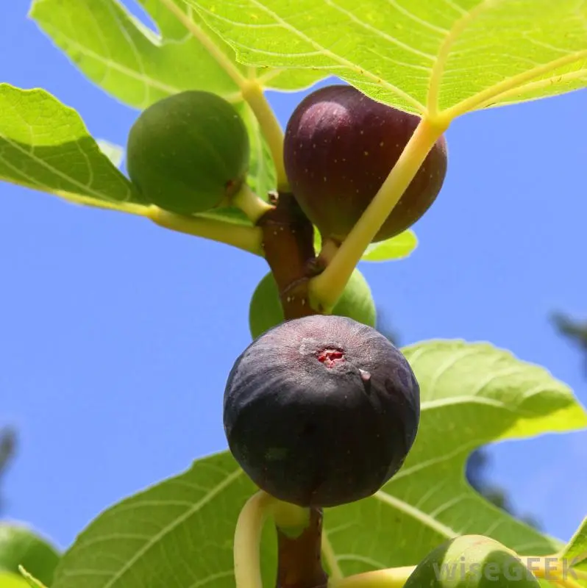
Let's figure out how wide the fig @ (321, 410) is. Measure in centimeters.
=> That'd be about 4.5 cm.
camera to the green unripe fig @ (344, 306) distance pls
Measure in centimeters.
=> About 38.7 cm from the camera.
